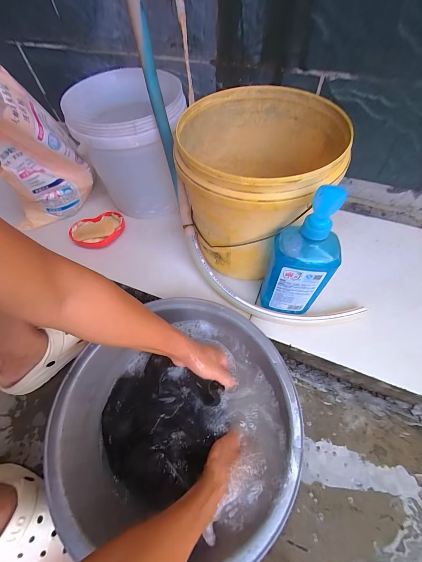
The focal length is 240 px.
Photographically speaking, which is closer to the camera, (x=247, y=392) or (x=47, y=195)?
(x=247, y=392)

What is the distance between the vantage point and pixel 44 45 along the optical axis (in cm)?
58.3

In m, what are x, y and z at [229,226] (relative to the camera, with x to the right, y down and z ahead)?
(0.029, -0.089, 0.384)

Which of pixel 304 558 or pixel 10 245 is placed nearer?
pixel 10 245

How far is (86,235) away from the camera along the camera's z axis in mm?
559

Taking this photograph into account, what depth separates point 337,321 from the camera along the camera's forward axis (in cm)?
44.1

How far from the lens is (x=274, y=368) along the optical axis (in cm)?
37.9

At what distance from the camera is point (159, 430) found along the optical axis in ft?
1.235

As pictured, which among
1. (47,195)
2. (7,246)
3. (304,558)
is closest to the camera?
(7,246)

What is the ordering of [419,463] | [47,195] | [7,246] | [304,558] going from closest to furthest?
[7,246] < [304,558] < [419,463] < [47,195]

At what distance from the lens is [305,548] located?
0.342 metres

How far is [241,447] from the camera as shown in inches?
13.81

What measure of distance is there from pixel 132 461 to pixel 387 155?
739 mm

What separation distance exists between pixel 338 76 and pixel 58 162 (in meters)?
0.593

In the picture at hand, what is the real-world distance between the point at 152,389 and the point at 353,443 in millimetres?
353

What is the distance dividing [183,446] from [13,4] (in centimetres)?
99.6

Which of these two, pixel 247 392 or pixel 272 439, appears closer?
pixel 272 439

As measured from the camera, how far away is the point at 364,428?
41.0 cm

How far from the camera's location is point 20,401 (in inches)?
17.80

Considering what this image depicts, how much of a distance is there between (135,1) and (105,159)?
238mm

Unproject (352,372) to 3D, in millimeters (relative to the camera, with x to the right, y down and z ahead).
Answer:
(246, 160, 412)

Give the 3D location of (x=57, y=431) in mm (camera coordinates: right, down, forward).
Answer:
(-222, 218, 343)

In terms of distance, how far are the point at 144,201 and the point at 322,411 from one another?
58.1cm
